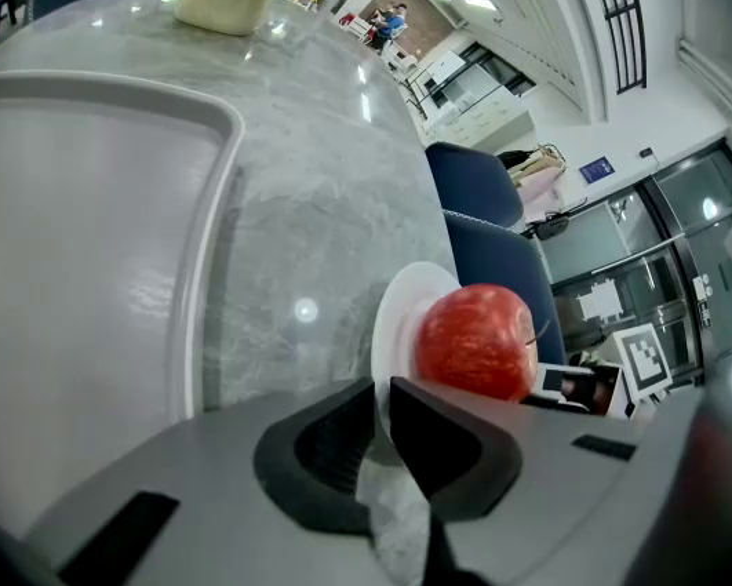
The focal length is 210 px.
Q1. Please report how much more distance separates the camera from pixel 321,113 than from pixel 284,159. Measure in cm. Reply in plain English.
A1. By about 4.2 cm.

Q2. Please tell me the depth of the apple seen at 474,342 as seen from the camera. Measure in cm. Reply in plain English.
A2. 11.2 cm from the camera.

Q3. What's the length of the vector from pixel 557,372 to the apple seen at 474,342? Measure in cm. Reply in plain English.
A3. 11.5 cm

Q4. how far between pixel 284,159 and pixel 560,372
Measure in cm. Reply in plain English.
A4. Approximately 29.3 cm.

